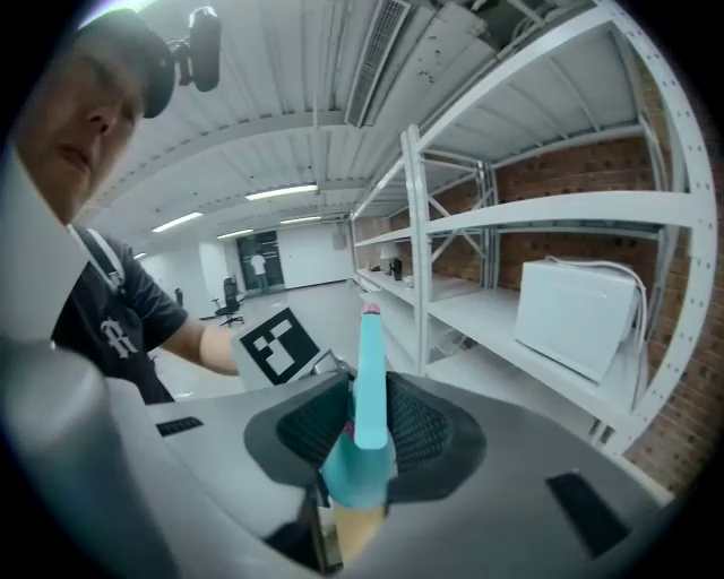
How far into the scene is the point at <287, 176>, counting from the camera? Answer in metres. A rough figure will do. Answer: Estimated at 2.80 m.
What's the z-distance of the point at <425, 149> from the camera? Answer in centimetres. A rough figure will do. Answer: Depth: 73 cm.
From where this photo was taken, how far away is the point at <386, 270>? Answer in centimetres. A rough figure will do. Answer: 202 cm or so.
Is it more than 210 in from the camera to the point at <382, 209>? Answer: no
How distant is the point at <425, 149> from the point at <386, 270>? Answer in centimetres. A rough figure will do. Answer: approx 139 cm
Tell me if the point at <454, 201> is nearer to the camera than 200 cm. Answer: yes
